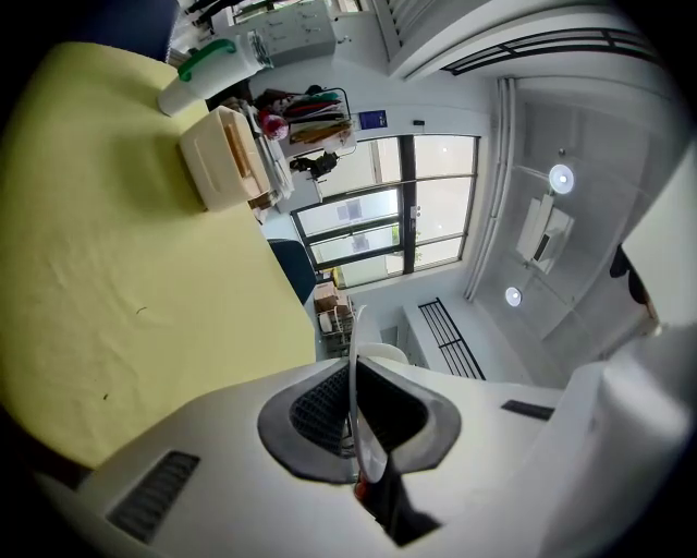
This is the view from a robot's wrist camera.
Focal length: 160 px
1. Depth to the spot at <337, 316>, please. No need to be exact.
367 centimeters from the camera.
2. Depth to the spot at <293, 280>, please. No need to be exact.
81 centimeters from the camera.
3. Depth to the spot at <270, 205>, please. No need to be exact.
172 centimeters from the camera.
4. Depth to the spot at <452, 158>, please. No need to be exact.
286 centimeters from the camera.
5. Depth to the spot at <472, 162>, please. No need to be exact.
292 centimeters from the camera.
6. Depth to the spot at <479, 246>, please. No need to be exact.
397 centimeters from the camera.
